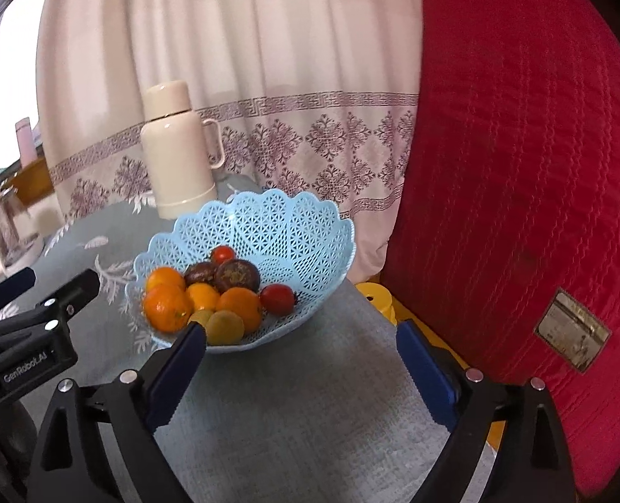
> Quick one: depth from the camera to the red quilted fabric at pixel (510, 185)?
I'd estimate 58.9 centimeters.
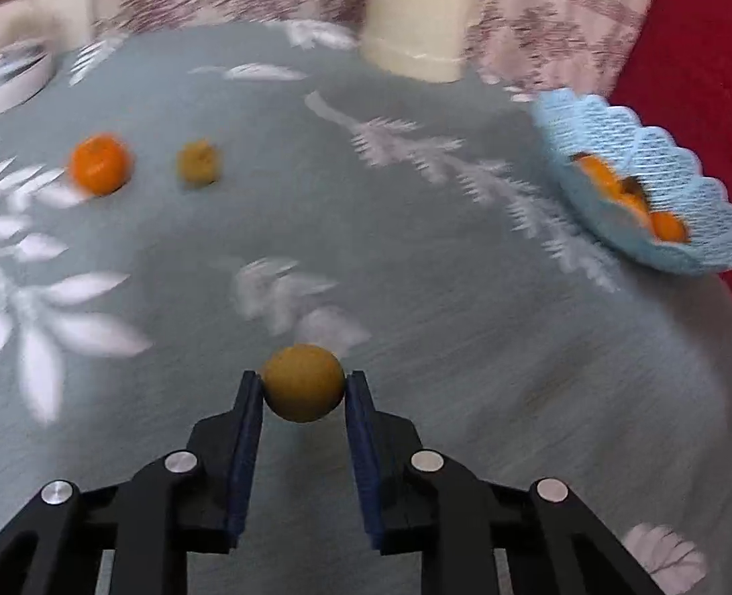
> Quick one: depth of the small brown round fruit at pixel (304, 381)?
I'd estimate 11.3 centimeters.
